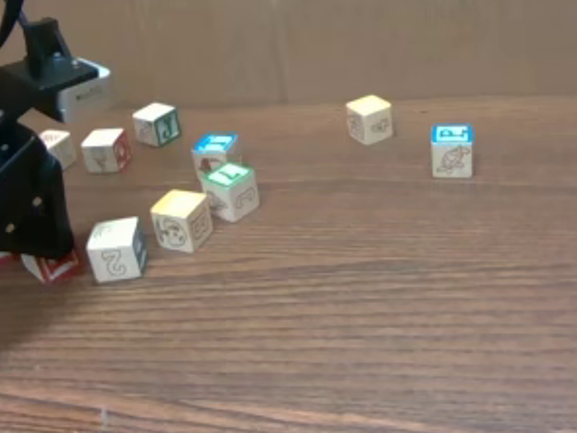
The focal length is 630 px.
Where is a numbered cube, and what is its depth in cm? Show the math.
Location: (117, 244)
Edge pixels: (110, 220), (121, 280)
Span in the image = √((121 − 110)² + (280 − 220)²) = 61 px
Real span ≈ 4.0 cm
Depth = focal length × real span ÷ span in the image = 630 × 4.0 ÷ 61 = 41.3 cm
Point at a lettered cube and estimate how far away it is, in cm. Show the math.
Location: (369, 110)
Edge pixels: (367, 96), (372, 143)
Span in the image = √((372 − 367)² + (143 − 96)²) = 47 px
Real span ≈ 4.1 cm
Depth = focal length × real span ÷ span in the image = 630 × 4.1 ÷ 47 = 55.0 cm
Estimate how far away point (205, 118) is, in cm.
65.4
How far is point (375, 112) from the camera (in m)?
0.54
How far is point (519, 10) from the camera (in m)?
0.57
